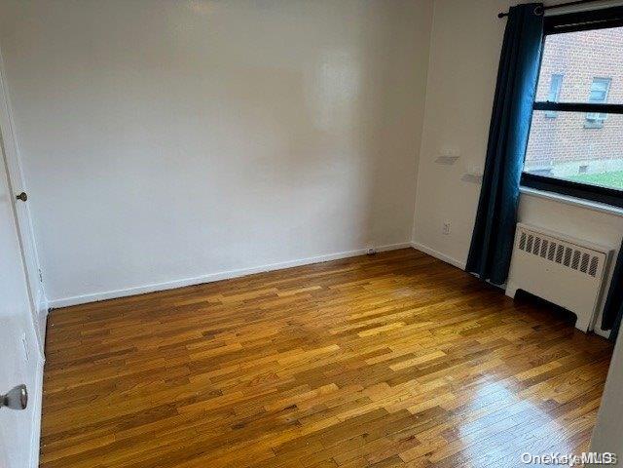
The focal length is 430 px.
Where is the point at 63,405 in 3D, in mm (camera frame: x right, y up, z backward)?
(-1237, -853, -2145)

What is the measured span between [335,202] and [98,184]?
1.99 m

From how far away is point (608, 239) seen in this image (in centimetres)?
285

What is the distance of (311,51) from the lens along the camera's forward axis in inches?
139

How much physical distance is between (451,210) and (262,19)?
2343mm

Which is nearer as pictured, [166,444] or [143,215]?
[166,444]

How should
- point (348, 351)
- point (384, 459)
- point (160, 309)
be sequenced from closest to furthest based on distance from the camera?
point (384, 459), point (348, 351), point (160, 309)

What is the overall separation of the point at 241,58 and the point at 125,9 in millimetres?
841

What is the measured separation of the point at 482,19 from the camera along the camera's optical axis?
3521mm

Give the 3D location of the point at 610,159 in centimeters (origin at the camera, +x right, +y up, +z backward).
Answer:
(203, 51, -292)

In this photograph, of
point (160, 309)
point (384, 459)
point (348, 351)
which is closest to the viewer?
point (384, 459)

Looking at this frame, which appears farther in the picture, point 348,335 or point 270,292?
point 270,292

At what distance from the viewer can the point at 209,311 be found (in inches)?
123

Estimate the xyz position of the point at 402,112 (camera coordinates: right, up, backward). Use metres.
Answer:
(0.87, 1.15, -4.08)

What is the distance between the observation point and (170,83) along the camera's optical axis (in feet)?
10.2

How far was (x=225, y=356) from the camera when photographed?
8.51 ft

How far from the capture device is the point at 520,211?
344 centimetres

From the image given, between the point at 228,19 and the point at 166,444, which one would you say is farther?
the point at 228,19

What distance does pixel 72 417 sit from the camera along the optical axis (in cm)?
206

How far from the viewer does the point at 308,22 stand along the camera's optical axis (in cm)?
346

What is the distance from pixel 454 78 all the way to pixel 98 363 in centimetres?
357

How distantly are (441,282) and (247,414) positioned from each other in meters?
2.23

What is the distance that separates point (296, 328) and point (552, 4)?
2861mm
